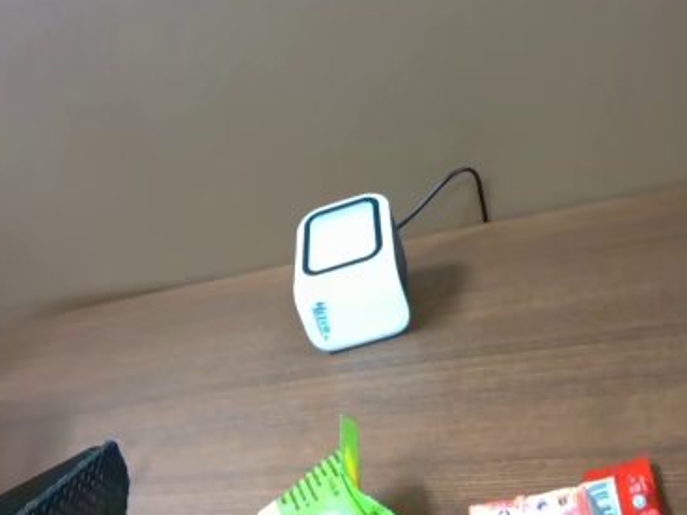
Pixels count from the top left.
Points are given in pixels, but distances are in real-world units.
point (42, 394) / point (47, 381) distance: 27 mm
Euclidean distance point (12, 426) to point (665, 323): 600 mm
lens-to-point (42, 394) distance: 671 mm
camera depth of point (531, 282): 491 mm
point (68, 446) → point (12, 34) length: 445 mm
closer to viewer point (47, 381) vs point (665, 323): point (665, 323)
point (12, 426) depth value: 629 mm
